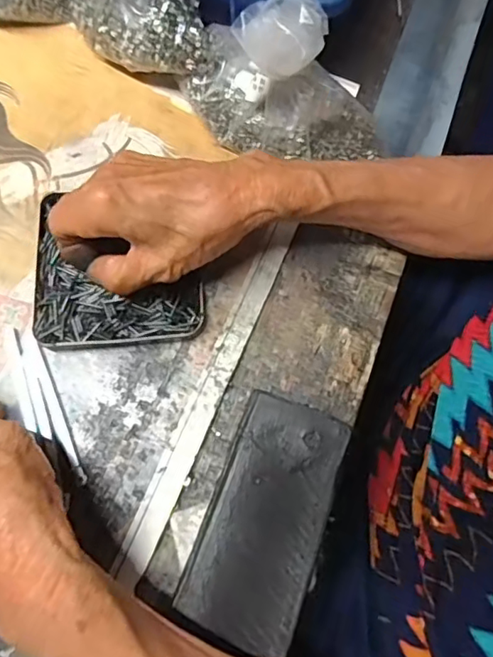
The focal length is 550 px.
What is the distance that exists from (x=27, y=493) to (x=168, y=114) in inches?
9.77

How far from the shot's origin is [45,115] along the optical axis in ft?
1.19

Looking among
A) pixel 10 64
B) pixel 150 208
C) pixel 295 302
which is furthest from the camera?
pixel 10 64

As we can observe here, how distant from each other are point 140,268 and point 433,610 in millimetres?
225

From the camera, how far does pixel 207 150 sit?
353mm

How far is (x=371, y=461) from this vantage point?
15.97 inches

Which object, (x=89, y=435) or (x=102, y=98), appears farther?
(x=102, y=98)

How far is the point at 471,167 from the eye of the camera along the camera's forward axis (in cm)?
30.4

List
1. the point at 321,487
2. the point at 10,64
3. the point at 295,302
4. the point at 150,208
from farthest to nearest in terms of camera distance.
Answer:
the point at 10,64, the point at 295,302, the point at 321,487, the point at 150,208

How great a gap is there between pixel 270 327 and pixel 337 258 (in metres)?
0.06

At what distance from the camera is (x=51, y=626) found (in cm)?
22.8

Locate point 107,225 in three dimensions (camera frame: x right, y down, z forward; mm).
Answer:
(-66, -51, 262)

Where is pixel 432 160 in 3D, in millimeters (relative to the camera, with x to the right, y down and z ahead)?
(109, -99, 306)

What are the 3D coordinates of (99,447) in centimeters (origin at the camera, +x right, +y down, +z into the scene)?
(-7.8, 6.1, 31.2)

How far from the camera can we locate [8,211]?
34.3 cm

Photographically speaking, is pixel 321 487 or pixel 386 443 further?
pixel 386 443

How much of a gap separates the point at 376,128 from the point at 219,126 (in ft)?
0.34

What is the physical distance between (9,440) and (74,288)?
0.327 ft

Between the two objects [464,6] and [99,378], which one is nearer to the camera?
[99,378]

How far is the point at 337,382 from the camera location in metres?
0.32

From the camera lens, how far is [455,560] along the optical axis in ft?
0.98

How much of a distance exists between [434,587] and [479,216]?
0.20m

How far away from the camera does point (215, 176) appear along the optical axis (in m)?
0.27
